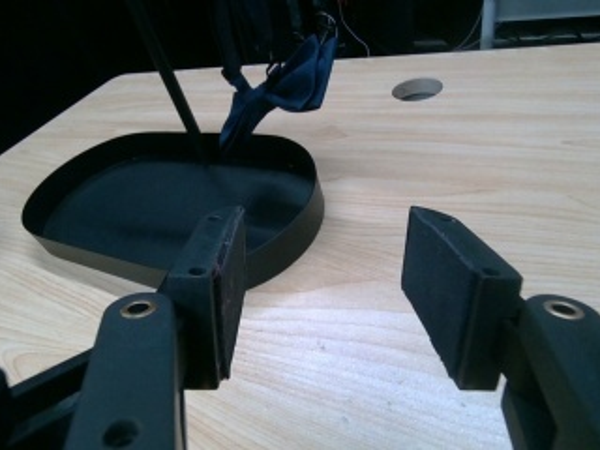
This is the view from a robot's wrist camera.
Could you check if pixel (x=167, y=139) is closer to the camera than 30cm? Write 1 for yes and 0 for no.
0
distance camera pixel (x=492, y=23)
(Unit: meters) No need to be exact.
approx. 1.40m
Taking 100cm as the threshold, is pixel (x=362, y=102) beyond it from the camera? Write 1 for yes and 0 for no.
0
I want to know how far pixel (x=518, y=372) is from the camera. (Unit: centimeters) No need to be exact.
approx. 7cm
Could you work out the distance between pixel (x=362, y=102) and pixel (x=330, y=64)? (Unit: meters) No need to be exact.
approx. 0.18m
